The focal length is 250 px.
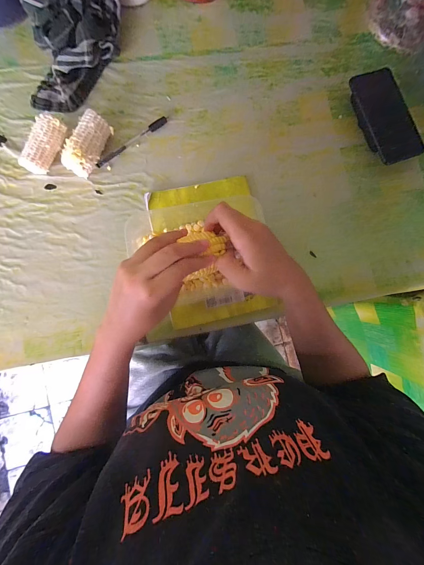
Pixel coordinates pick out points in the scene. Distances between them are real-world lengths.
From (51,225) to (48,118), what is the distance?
0.14 meters

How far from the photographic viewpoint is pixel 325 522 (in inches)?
12.61

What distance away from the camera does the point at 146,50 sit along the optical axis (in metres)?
0.41

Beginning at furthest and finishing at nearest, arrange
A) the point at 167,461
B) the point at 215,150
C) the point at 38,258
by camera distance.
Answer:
the point at 215,150
the point at 38,258
the point at 167,461

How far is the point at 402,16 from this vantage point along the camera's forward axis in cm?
42.5

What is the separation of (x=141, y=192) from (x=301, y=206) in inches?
10.10

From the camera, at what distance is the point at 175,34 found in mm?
420

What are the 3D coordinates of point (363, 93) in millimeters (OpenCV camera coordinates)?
(252, -315, 420)

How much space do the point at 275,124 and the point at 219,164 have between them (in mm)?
120

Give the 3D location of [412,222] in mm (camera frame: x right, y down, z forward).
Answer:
(334, -100, 420)

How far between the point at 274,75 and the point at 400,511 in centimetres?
62.7

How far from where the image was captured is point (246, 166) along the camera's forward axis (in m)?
0.41

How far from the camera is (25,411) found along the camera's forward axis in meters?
1.07

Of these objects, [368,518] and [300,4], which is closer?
[368,518]

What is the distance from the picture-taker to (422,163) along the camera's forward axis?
1.405ft

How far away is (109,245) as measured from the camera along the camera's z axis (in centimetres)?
37.8

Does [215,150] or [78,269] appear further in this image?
[215,150]

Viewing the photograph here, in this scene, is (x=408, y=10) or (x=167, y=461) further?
(x=408, y=10)

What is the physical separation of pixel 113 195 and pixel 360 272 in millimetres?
408

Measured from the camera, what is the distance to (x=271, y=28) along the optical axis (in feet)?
1.43

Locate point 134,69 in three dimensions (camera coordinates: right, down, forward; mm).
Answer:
(-126, -344, 408)

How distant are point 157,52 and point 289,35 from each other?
0.756 ft

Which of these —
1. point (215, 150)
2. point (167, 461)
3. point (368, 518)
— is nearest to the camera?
point (167, 461)
